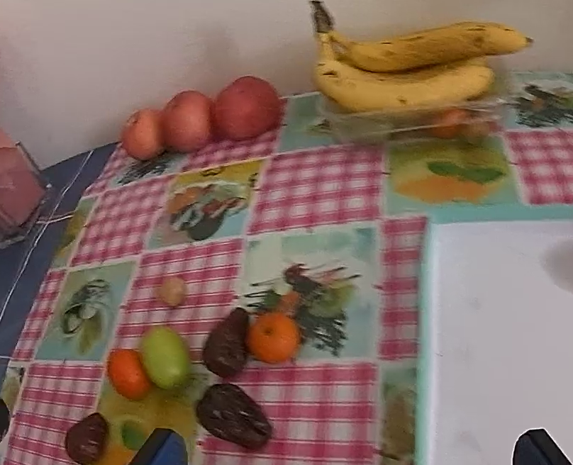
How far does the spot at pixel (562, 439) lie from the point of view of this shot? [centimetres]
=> around 20cm
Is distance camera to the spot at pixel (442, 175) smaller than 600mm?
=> yes
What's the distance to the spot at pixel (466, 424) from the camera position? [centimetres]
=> around 23cm
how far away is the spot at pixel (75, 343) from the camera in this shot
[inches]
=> around 16in
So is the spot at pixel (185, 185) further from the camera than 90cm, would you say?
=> no
